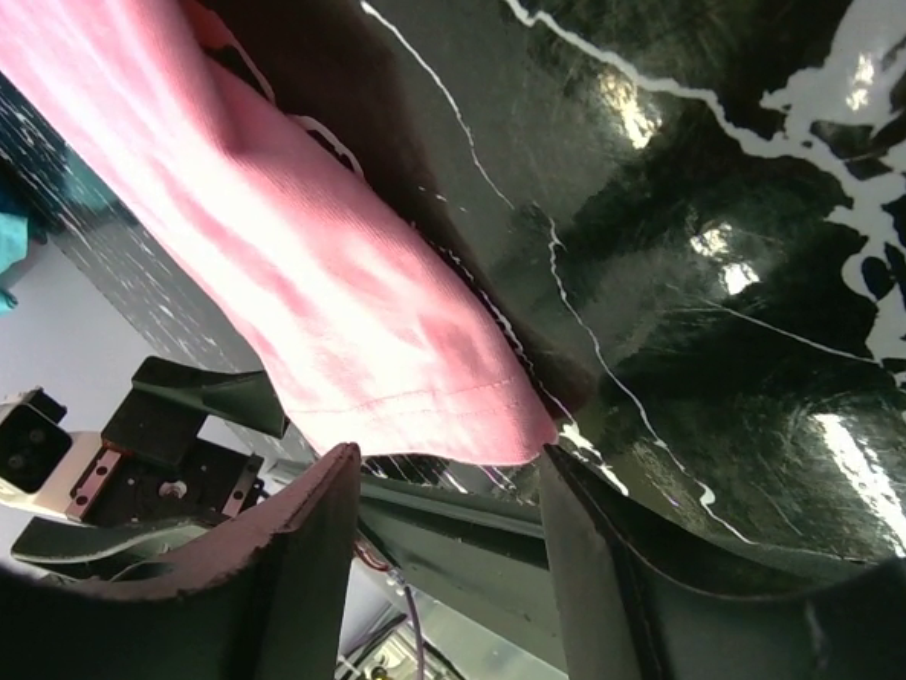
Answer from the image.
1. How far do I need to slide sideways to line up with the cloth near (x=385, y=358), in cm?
left 2.0
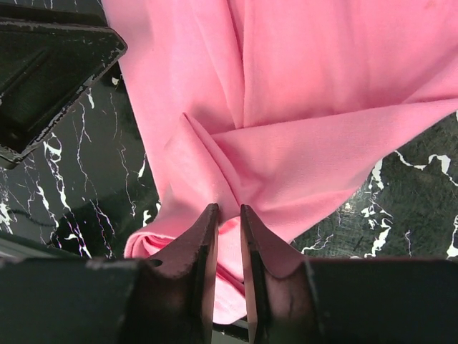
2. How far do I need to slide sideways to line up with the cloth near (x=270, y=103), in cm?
right 2.5
